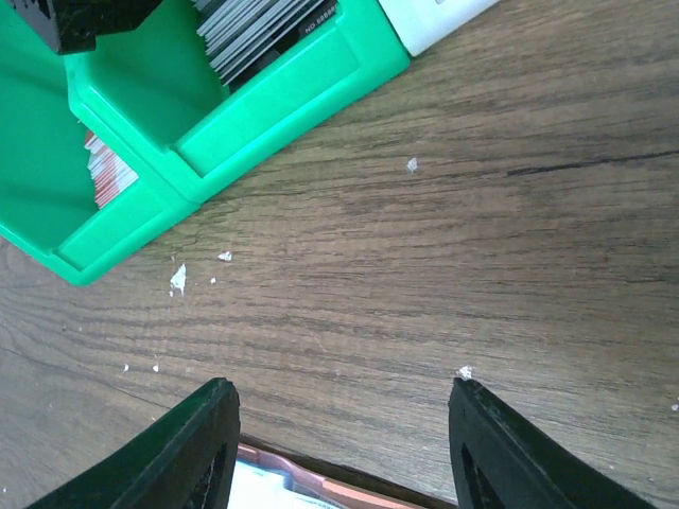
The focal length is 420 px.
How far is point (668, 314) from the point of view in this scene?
124mm

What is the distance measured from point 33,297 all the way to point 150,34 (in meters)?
0.279

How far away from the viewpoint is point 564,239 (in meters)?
0.141

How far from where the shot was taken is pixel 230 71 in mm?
220

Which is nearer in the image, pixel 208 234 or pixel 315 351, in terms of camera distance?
pixel 315 351

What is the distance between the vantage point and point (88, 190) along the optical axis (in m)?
0.280

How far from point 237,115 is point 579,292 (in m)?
0.146

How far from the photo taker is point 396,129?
0.593 feet

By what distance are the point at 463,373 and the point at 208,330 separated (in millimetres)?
144

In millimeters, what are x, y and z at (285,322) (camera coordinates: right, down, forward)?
(-25, 34, 204)

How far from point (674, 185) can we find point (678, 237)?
0.016 m

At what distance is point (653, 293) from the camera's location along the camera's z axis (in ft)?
0.414

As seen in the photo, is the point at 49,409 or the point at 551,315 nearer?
the point at 551,315

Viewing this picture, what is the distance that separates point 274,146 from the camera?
18.2 cm

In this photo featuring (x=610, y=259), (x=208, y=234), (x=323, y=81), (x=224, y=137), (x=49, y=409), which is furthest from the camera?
(x=49, y=409)

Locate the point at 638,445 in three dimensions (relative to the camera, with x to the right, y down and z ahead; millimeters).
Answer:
(92, 58, 125)

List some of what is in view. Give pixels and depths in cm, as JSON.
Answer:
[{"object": "table", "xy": [477, 245], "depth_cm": 15.7}]

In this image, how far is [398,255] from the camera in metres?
0.175
